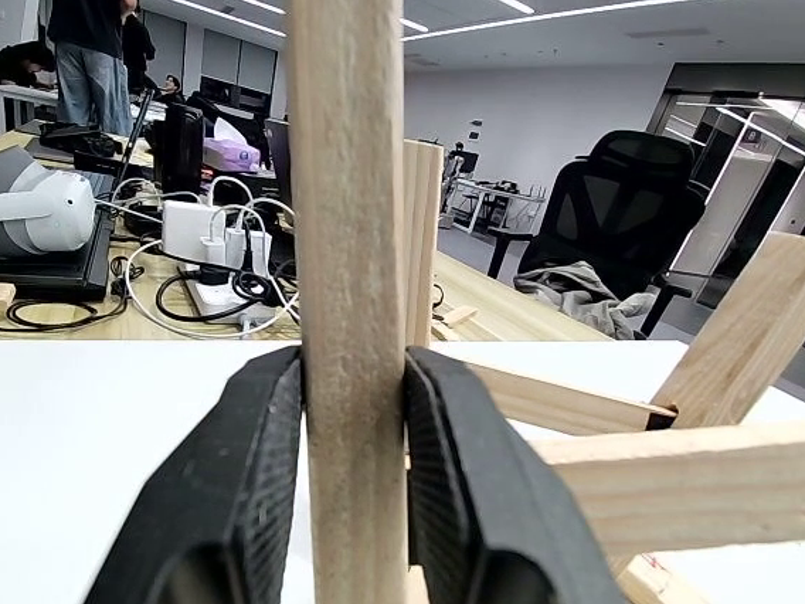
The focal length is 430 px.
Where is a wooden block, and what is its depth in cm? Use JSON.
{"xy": [345, 51], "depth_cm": 7.9}
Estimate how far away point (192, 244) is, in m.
0.54
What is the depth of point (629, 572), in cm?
26.8
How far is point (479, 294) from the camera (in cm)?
91.6
